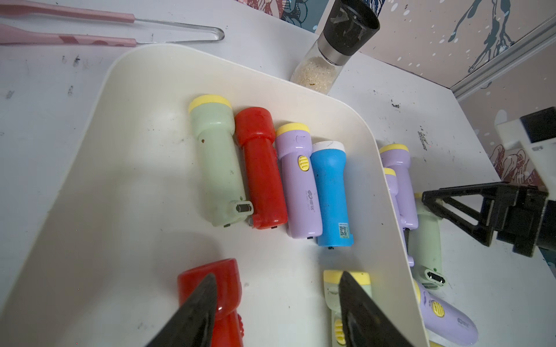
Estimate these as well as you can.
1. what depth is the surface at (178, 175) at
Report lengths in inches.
I'd say 8in.
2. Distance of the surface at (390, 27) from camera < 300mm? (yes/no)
No
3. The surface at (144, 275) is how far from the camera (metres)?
0.16m from the camera.
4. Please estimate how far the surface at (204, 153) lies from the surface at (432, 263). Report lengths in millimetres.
The distance is about 303mm.
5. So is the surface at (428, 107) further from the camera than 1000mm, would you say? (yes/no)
No
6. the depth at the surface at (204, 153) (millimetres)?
186mm.
